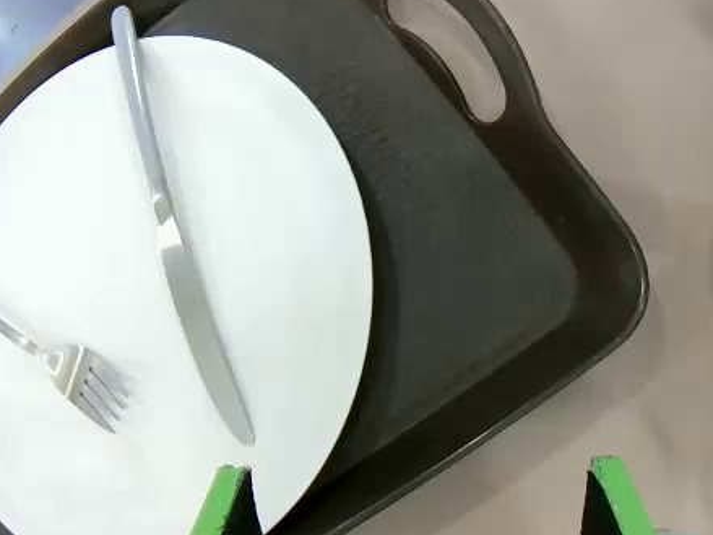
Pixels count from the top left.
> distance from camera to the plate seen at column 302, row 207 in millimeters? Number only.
237
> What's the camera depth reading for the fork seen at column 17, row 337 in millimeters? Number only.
260
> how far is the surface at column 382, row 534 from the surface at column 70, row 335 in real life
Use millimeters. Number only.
170
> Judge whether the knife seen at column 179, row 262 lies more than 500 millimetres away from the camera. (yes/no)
no
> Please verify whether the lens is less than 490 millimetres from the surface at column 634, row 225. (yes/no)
yes
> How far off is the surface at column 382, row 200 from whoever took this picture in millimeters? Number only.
251
